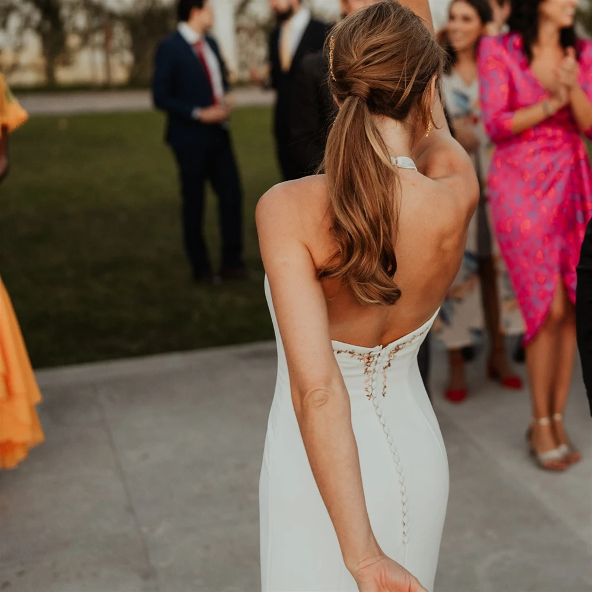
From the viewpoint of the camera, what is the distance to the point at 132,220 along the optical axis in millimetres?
9156

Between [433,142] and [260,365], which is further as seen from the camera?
[260,365]

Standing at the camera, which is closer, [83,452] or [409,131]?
[409,131]

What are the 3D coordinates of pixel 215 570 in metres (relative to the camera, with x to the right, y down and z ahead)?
(-0.29, 0.97, 3.05)

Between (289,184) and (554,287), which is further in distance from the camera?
(554,287)

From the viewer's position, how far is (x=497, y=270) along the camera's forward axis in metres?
4.58

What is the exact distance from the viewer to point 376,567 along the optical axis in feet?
4.70

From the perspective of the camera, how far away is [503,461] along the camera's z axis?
3.79 metres

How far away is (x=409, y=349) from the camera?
1823mm

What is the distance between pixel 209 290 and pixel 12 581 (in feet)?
12.5

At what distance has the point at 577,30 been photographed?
376cm

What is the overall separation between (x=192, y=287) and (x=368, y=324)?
5153mm

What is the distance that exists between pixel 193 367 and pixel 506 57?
237cm

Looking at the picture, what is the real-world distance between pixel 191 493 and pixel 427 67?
7.91 feet

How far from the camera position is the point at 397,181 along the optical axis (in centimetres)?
154

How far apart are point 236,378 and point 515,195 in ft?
6.09

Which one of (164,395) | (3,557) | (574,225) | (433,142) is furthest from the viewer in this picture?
(164,395)

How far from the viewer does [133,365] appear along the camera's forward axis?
16.1 feet

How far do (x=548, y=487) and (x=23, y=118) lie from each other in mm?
2727

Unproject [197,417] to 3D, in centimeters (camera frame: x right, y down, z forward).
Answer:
(-48, 60, 425)

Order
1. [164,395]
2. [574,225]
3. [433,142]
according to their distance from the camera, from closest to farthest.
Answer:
[433,142]
[574,225]
[164,395]

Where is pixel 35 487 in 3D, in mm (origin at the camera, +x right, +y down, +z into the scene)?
(-1090, 802, 3613)

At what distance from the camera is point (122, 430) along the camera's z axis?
412 cm
